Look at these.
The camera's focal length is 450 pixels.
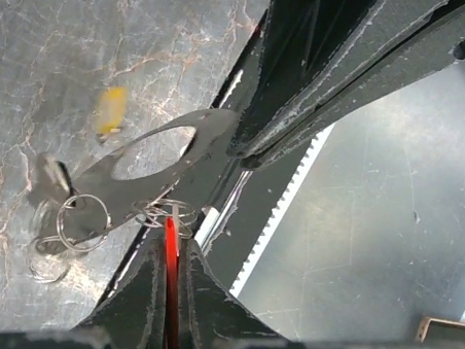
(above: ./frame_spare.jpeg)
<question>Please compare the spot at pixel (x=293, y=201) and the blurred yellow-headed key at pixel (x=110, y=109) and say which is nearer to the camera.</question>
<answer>the blurred yellow-headed key at pixel (x=110, y=109)</answer>
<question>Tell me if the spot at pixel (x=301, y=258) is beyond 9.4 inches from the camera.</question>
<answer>yes</answer>
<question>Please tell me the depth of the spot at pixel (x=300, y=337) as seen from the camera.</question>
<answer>approx. 20.4 inches</answer>
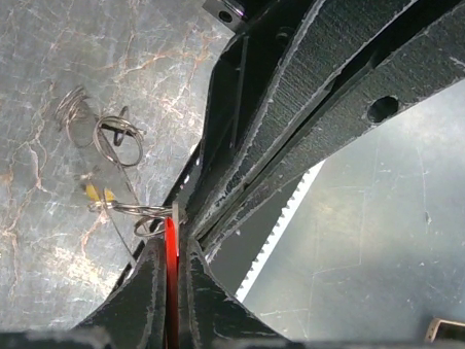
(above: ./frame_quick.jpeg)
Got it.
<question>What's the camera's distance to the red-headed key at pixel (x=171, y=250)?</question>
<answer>approx. 4.8 inches</answer>
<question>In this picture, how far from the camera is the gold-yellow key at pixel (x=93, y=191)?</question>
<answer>approx. 15.5 inches</answer>
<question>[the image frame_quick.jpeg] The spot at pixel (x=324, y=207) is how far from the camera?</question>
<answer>approx. 19.9 inches</answer>
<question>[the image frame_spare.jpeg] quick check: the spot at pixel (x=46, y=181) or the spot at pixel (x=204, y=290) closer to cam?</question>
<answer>the spot at pixel (x=204, y=290)</answer>
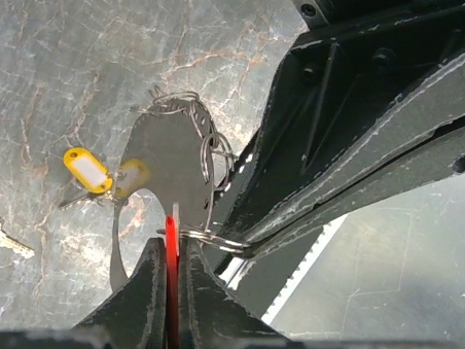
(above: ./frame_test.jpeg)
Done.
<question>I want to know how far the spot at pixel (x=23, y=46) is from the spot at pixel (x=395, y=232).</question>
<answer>approx. 15.9 inches</answer>
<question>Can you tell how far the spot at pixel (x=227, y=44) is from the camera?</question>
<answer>approx. 15.3 inches</answer>
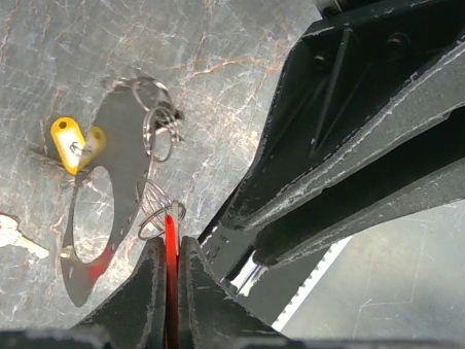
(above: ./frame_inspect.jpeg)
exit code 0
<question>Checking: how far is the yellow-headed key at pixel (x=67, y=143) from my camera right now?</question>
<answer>approx. 13.7 inches</answer>
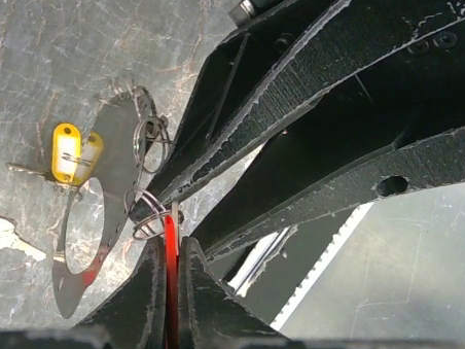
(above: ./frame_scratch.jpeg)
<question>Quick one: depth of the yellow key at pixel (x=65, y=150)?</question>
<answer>approx. 13.6 inches</answer>
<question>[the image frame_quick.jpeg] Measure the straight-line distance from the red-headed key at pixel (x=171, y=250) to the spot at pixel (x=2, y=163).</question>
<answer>approx. 11.6 inches</answer>
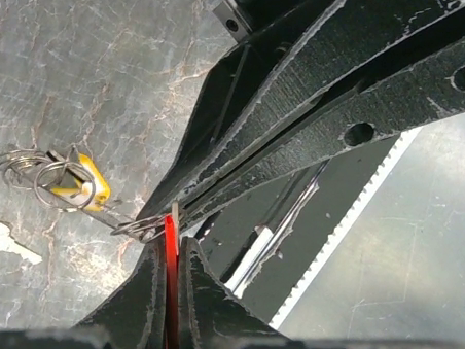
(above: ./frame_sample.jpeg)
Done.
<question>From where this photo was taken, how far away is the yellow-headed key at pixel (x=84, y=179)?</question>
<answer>approx. 14.2 inches</answer>
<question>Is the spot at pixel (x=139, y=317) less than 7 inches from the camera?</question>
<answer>yes</answer>
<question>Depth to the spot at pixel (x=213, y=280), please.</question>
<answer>approx. 4.1 inches</answer>
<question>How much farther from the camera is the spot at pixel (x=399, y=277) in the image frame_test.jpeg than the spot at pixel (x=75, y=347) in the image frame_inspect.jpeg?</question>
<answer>18.7 inches</answer>
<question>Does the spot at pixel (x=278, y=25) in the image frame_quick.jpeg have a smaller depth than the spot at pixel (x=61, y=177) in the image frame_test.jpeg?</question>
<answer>yes</answer>
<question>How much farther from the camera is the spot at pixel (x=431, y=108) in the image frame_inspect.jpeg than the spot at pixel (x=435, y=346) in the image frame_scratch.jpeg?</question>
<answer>3.8 inches</answer>
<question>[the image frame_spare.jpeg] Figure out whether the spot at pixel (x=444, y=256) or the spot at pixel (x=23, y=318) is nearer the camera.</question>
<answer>the spot at pixel (x=23, y=318)</answer>
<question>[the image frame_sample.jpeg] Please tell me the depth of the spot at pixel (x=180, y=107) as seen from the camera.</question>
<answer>approx. 15.2 inches</answer>
